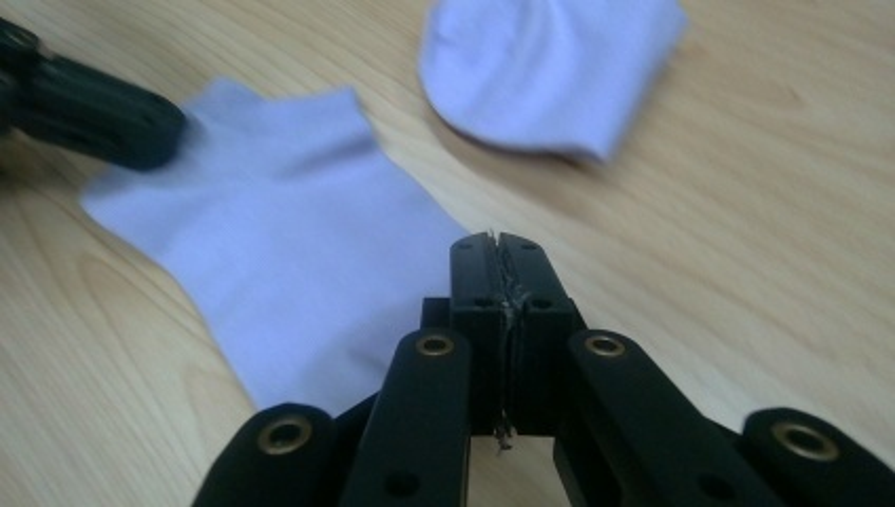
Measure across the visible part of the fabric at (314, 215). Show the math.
Real size ≈ 8.0 cm
Opposite edges: (202, 314), (383, 155)
Apparent size = sqrt((383 - 202)^2 + (314 - 155)^2) = 241 px
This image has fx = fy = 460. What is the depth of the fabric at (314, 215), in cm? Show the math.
Distance from the camera = focal length * real size / apparent size = 460 * 8.0 / 241 = 15.3 cm
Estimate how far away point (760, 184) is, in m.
0.165
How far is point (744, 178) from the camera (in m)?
0.166
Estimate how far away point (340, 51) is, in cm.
19.6
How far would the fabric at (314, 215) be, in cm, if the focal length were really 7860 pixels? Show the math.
Distance from the camera = focal length * real size / apparent size = 7860 * 8.0 / 241 = 260.9 cm
